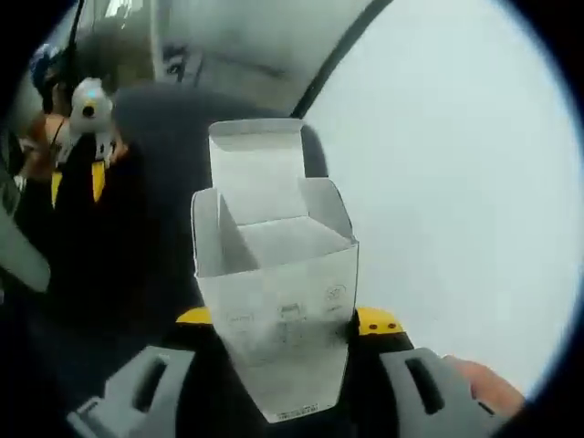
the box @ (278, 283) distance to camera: 2.9 inches
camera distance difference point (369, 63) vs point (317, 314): 12.6 inches
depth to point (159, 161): 11.5 inches
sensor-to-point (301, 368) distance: 3.1 inches
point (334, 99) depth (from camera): 21.8 inches
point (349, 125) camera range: 18.0 inches
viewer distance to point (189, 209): 11.0 inches
